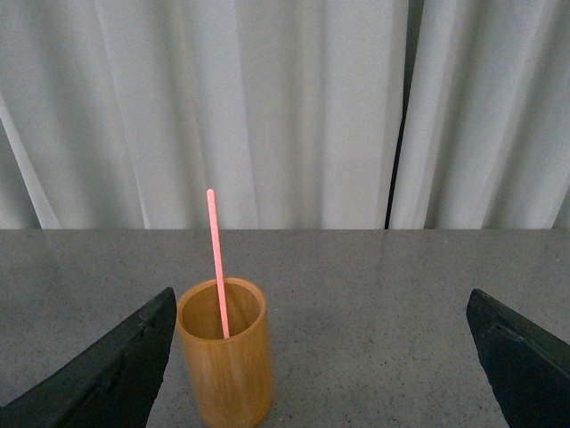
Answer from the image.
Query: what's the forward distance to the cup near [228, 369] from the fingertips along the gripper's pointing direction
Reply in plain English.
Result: The remaining forward travel before the fingers are even with the cup near [228, 369] is 4.3 in.
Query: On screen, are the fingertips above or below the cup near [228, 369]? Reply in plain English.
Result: The fingertips appear above the cup near [228, 369] in the picture.
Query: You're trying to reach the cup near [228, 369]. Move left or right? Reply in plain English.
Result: Relative to my fingers, the cup near [228, 369] is on my left.
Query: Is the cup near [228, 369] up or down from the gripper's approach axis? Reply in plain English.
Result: For pointing at the cup near [228, 369], the required vertical shift in the gripper's own frame is down.
